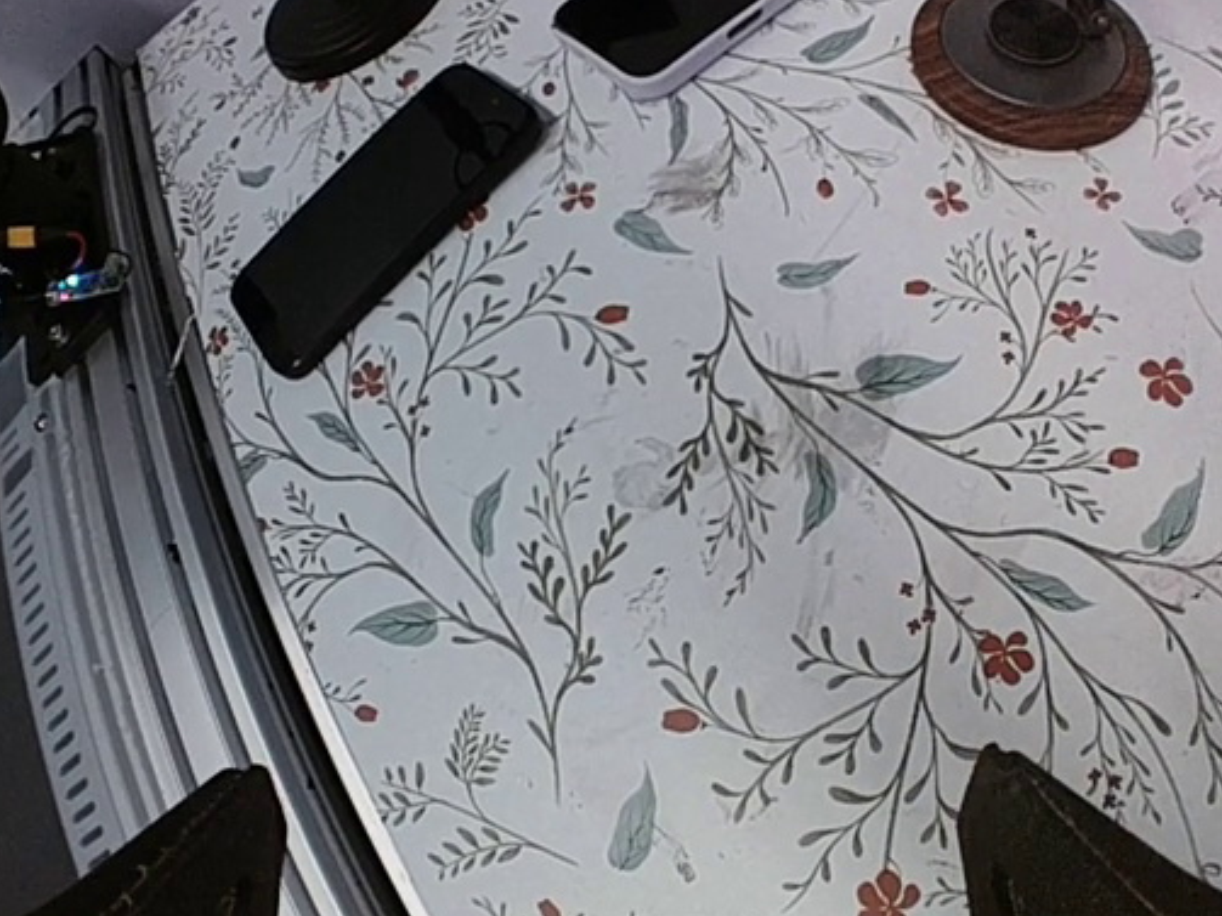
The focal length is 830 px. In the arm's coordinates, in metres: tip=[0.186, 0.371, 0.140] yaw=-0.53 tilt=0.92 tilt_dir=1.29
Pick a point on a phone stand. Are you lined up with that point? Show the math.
Phone stand: at (1028, 54)
Going straight down, the gripper lands at: (768, 780)
Gap right in the picture: about 0.120 m
Gap up in the picture: about 0.221 m
Picture right, in the arm's axes = (cos(yaw), sin(yaw)) = (cos(-0.53), sin(-0.53)) = (0.863, -0.506)
Picture up, in the arm's axes = (-sin(yaw), cos(yaw)) = (0.506, 0.863)
Move = gap right * picture right + gap up * picture up = 0.120 * (0.863, -0.506) + 0.221 * (0.506, 0.863) = (0.215, 0.130) m
Target = tip + move = (0.186, 0.371) + (0.215, 0.130) = (0.401, 0.501) m
Distance to move = sqrt(0.215^2 + 0.130^2) = 0.251 m
Lined up (within 0.02 m)? 0.251 >= 0.02, so no
